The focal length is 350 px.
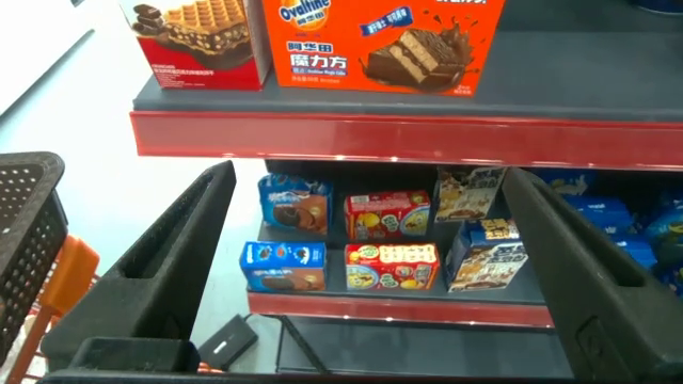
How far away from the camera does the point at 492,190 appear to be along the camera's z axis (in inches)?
22.20

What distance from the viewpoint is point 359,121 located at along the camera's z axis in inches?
10.08

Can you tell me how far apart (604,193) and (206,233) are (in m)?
0.649

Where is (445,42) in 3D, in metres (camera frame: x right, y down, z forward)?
(0.070, -0.105, 0.236)

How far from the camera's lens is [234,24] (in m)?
0.250

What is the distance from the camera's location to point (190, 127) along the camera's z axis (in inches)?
10.98

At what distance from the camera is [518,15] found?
0.341 meters

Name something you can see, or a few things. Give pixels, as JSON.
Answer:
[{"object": "black mesh cart", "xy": [26, 245]}]

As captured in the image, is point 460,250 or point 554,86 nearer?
point 554,86

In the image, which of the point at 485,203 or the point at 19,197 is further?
the point at 485,203

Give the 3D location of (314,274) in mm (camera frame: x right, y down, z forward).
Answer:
(-40, 110, 495)

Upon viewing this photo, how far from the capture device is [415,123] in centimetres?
25.3

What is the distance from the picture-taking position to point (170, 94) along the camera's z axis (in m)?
0.295

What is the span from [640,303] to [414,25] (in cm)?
20.9

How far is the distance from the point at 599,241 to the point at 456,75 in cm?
19.1

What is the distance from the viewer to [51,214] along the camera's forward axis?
1.007 feet

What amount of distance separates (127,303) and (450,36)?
0.780 ft

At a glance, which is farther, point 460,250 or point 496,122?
point 460,250
